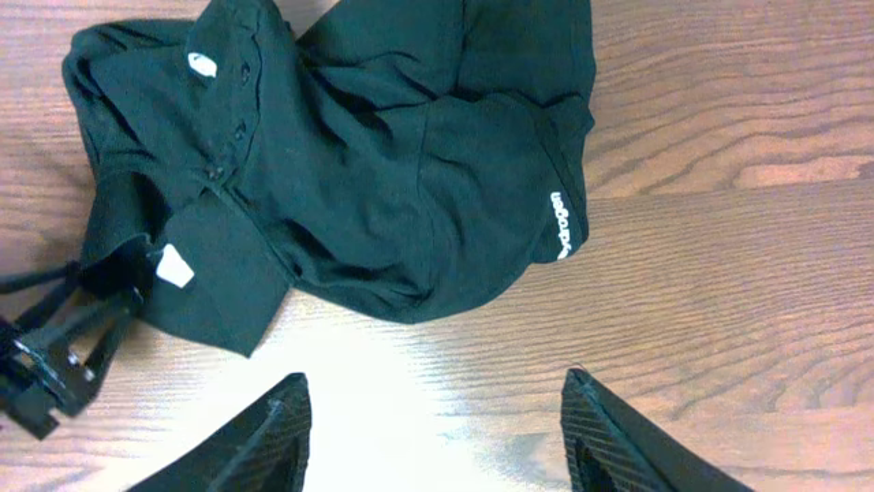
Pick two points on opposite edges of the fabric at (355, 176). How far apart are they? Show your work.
Physical size ~ 38.2 cm
Edges: (94, 176), (582, 176)
Size in pixels = 582 - 94 = 488 px
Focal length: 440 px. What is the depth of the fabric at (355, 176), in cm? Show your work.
Depth = focal length * physical size / size in pixels = 440 * 38.2 / 488 = 34.4 cm
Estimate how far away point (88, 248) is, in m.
0.33
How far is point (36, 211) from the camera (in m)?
0.36
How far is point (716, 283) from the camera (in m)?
0.35
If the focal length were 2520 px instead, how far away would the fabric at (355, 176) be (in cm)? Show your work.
Depth = focal length * physical size / size in pixels = 2520 * 38.2 / 488 = 197.3 cm
